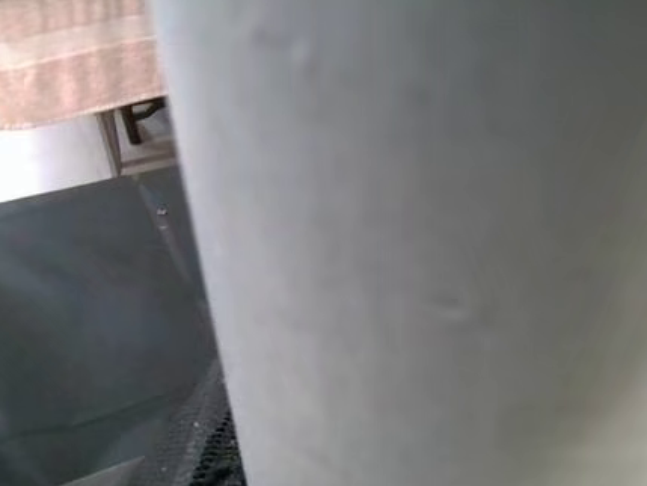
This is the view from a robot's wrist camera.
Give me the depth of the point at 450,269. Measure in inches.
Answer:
about 1.7 in
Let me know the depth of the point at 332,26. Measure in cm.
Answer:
about 4.0 cm
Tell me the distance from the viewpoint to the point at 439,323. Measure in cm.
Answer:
about 4.7 cm
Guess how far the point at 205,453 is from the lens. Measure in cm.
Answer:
about 6.4 cm
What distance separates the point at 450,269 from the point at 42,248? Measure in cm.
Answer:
about 31.3 cm
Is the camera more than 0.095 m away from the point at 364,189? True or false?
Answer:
false
